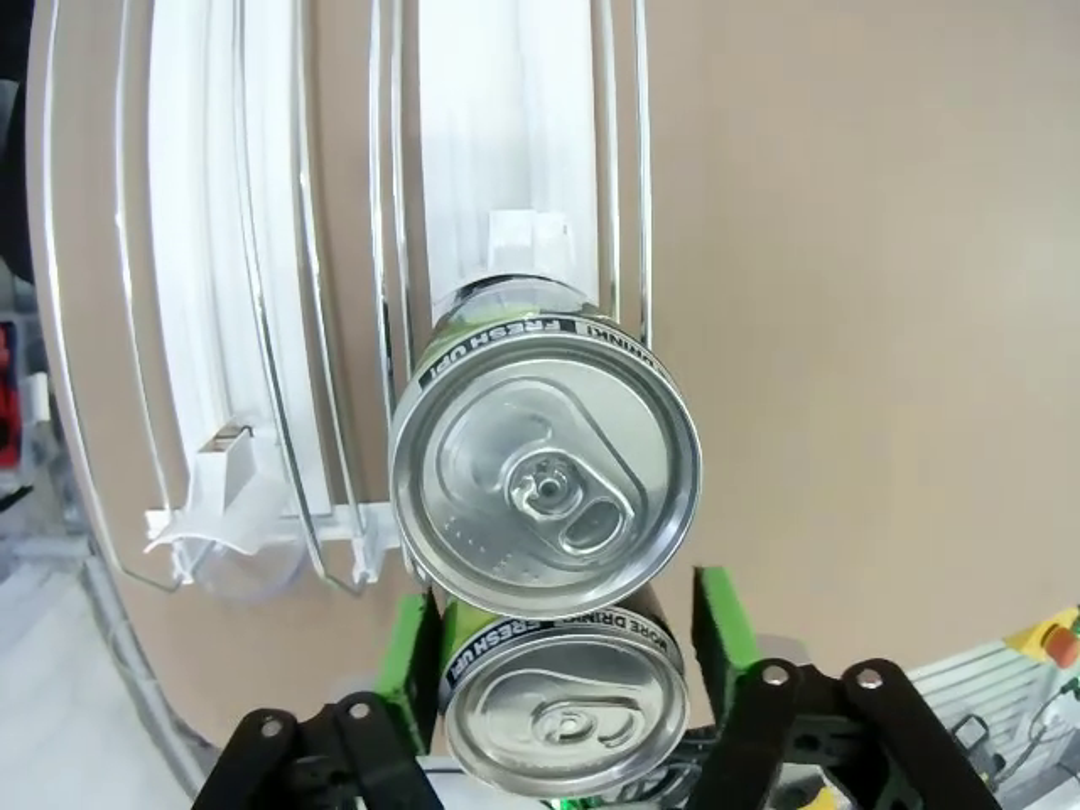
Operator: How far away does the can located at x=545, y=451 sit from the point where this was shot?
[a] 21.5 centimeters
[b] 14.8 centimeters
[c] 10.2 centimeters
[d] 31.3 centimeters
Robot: c
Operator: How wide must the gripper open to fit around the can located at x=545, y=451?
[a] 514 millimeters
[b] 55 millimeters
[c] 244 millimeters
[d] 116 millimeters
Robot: b
